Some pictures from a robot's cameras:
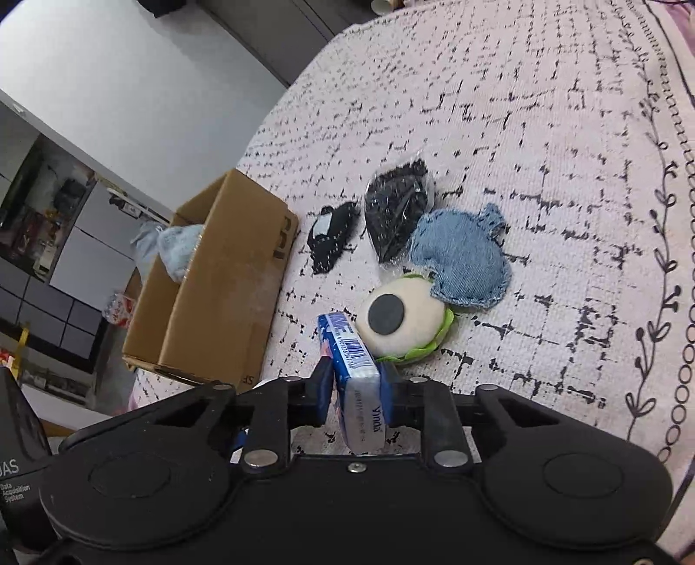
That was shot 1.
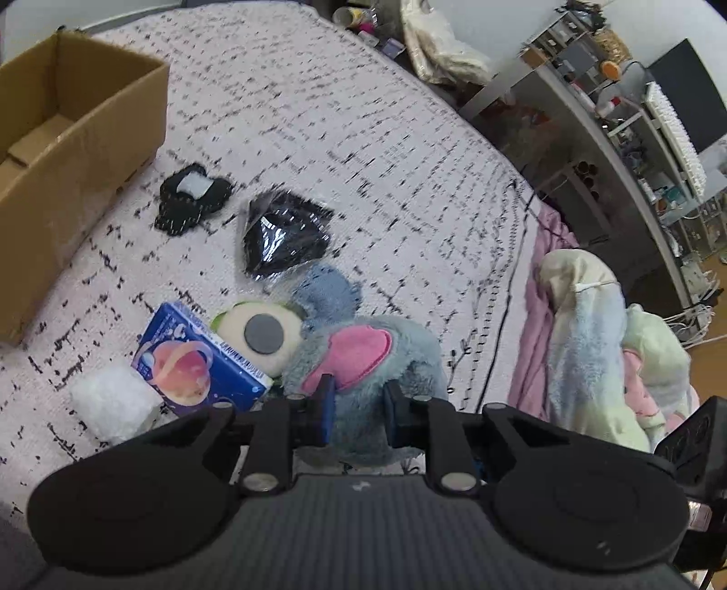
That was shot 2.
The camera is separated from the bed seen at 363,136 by 37.2 centimeters.
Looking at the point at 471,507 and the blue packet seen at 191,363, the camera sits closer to the point at 471,507.
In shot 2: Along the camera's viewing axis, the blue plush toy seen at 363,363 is 14.5 centimeters out.
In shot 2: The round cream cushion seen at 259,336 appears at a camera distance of 18.7 centimeters.
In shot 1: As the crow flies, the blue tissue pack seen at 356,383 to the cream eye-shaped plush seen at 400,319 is 6.7 centimeters.
